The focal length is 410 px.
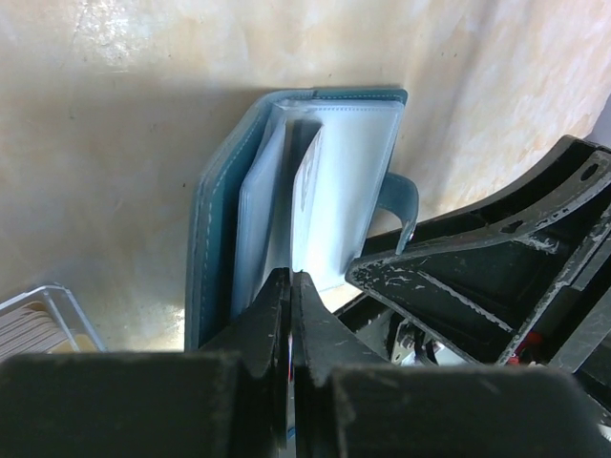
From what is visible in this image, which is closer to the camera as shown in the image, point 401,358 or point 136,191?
point 136,191

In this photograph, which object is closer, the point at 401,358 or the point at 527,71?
the point at 527,71

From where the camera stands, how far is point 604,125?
0.52m

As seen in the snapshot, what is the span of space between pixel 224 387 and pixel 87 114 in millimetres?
98

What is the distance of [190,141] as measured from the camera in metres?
0.13

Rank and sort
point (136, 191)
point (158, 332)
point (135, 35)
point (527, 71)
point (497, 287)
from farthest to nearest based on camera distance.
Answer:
point (527, 71), point (497, 287), point (158, 332), point (136, 191), point (135, 35)

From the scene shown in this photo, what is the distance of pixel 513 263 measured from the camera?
17.8 cm

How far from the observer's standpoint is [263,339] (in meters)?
0.08

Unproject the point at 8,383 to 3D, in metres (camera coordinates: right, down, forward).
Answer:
(-0.023, 0.012, 0.031)

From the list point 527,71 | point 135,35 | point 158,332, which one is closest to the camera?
point 135,35

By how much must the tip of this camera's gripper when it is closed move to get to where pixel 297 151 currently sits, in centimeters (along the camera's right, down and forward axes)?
(0.3, -4.8, 0.4)

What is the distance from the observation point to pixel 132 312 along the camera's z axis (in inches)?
5.81

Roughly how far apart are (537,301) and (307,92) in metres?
0.13

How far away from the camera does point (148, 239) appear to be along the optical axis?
137mm

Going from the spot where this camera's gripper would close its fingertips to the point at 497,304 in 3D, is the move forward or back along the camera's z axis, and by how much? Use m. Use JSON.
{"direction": "forward", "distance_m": 0.037}

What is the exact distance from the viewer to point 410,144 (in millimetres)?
223

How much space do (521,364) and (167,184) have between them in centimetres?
11.9

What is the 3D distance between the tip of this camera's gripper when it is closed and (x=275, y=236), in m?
0.02

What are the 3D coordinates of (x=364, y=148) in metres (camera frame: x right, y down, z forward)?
(0.025, -0.035, 0.180)

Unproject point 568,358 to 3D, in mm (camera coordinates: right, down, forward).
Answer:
(109, 53, 173)

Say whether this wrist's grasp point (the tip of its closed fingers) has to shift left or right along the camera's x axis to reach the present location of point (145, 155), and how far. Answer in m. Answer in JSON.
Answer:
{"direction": "left", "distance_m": 0.042}

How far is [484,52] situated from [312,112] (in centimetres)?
13.3

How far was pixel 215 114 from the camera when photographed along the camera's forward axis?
132mm

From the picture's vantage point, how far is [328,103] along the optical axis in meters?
0.16

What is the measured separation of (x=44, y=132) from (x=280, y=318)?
0.07m

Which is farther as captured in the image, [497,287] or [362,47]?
[497,287]
